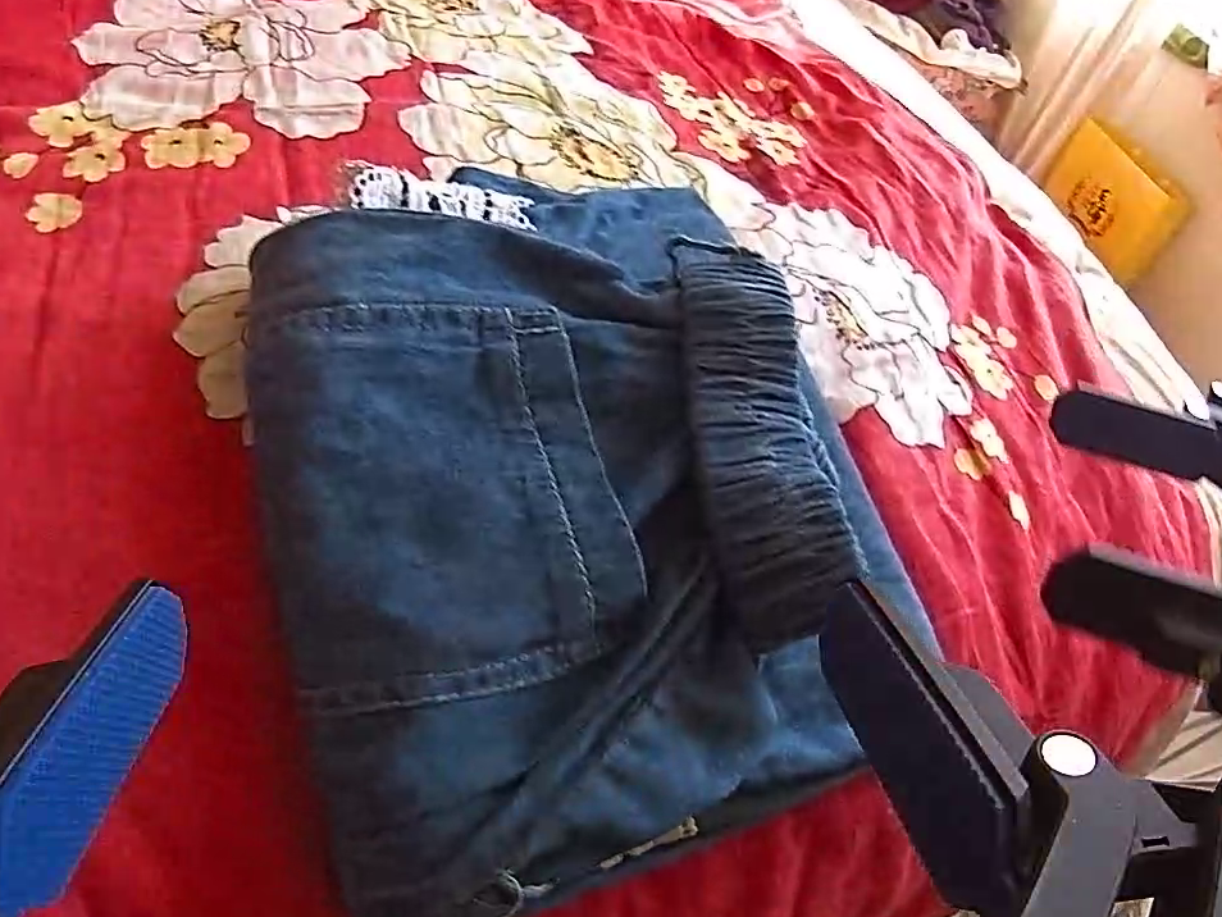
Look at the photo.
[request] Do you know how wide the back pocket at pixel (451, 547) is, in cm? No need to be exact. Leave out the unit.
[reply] 8
